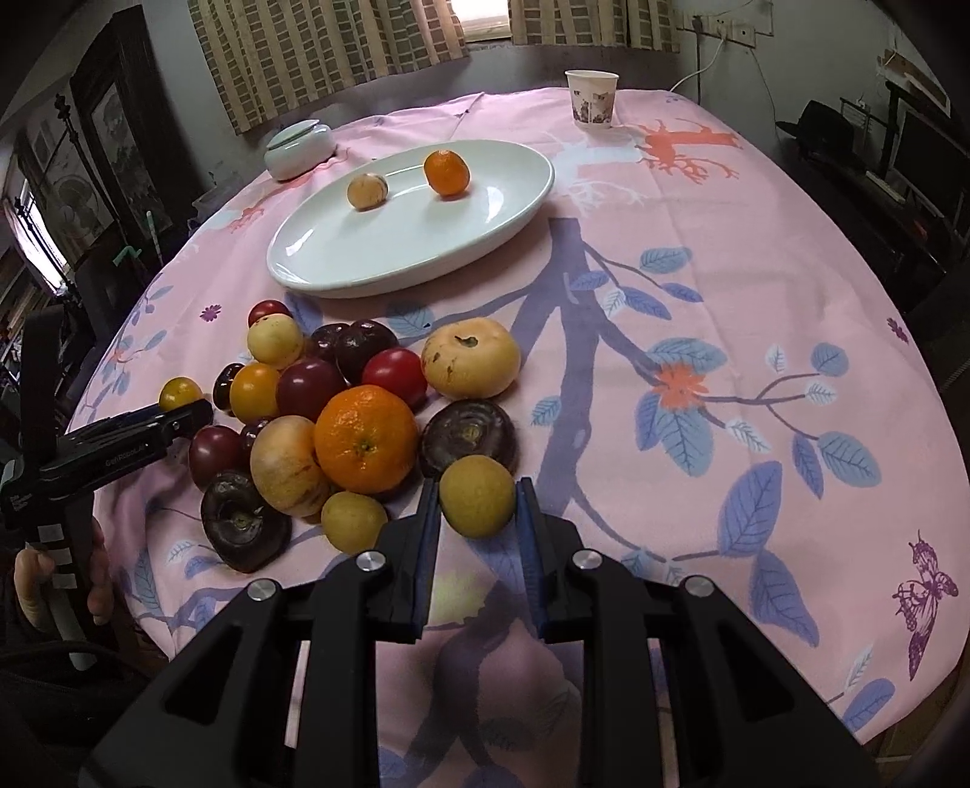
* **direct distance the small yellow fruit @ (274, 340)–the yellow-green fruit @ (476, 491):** 0.172 m
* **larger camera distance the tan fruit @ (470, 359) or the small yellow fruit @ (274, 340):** The small yellow fruit
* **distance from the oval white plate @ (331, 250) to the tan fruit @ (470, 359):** 0.218 m
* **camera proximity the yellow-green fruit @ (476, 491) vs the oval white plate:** The yellow-green fruit
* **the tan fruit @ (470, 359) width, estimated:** 0.045 m
